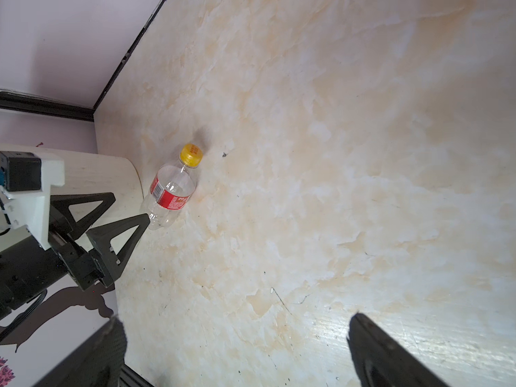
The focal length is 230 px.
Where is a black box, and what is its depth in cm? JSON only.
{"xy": [20, 165], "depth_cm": 21.5}
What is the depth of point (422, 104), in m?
0.178
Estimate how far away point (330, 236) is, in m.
0.234
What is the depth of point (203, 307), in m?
0.388
